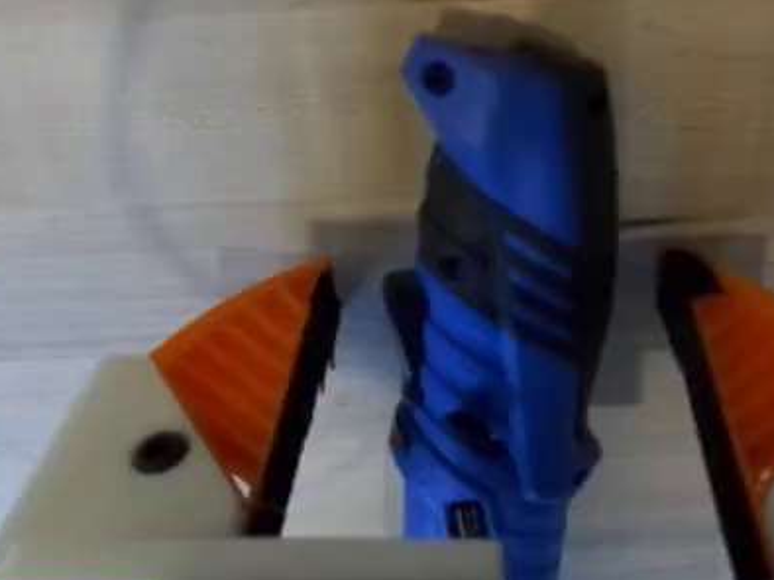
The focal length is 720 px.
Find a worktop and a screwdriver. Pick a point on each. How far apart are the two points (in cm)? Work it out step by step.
Worktop: pixel (28, 111), depth ≈ 17.9 cm
Screwdriver: pixel (507, 327), depth ≈ 18.2 cm
Offset across the image ≈ 13.1 cm
Depth offset = 18.2 − 17.9 = 0.3 cm
Straight-line distance = √(offset across the image² + depth offset²) = √(13.1² + 0.3²) = 13.1 cm
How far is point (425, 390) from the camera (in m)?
0.193
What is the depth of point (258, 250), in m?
0.196
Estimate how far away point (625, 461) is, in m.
0.227
